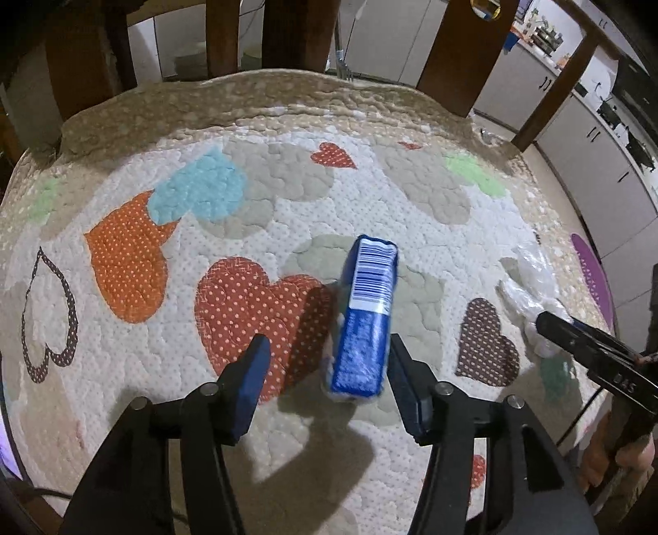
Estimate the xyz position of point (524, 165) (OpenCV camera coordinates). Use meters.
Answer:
(0.329, -0.181, 0.298)

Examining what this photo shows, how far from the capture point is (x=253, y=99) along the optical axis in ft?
0.686

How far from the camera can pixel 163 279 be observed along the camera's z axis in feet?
0.478

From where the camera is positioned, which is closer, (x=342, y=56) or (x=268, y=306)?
(x=268, y=306)

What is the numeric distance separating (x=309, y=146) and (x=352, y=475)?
0.268m

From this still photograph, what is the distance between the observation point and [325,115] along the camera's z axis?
244 millimetres

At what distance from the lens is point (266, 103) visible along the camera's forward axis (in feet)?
0.718

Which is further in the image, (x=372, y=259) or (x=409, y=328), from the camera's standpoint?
(x=409, y=328)

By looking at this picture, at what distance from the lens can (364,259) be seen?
0.395 ft

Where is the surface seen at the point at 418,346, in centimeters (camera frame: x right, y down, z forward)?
(6.1, 4.9, 15.8)

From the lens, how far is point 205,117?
0.206 meters

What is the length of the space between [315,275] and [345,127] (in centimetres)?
18.6

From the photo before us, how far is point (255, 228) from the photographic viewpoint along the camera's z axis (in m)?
0.172

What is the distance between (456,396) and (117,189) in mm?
295

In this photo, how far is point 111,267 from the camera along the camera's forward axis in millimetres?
141

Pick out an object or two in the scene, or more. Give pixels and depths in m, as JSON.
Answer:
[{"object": "blue packet", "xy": [364, 329], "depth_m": 0.105}, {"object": "bag", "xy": [534, 296], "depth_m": 0.198}]

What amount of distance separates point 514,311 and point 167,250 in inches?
11.46

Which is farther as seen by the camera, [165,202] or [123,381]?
[165,202]
